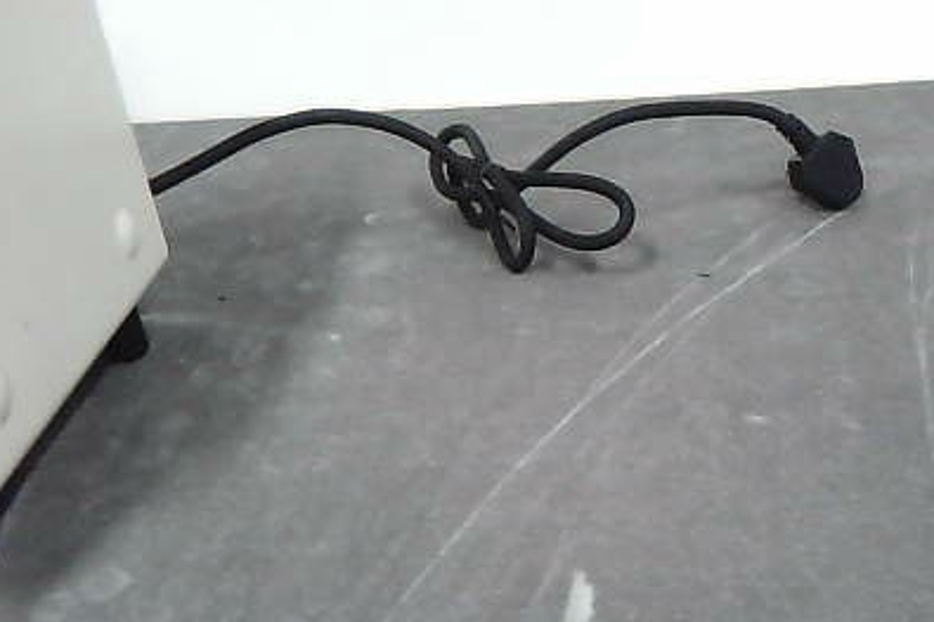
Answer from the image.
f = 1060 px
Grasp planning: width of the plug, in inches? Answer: 1.4 inches
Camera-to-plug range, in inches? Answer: 20.3 inches
